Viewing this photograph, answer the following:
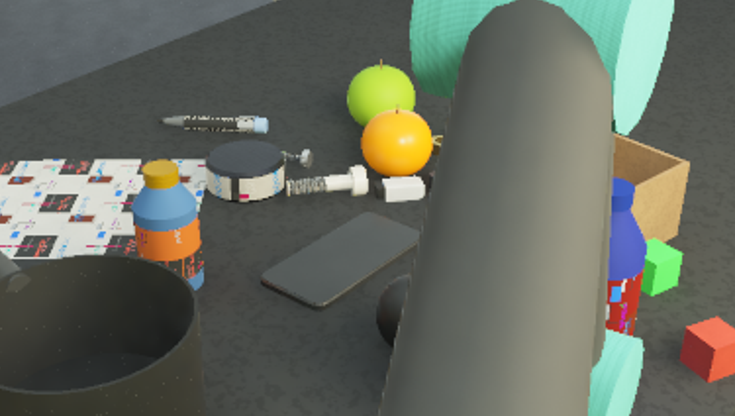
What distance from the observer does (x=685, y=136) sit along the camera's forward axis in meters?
1.19

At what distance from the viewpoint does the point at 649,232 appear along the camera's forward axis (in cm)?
95.7

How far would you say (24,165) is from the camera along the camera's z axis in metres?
1.12

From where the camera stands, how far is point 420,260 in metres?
0.31

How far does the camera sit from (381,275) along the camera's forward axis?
0.93 meters

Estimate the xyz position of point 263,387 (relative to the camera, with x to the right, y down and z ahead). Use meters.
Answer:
(-0.081, 0.140, 0.788)

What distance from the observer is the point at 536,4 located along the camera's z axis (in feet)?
1.21

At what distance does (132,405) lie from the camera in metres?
0.66

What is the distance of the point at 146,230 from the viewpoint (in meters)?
0.87

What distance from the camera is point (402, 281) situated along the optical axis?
0.80 meters
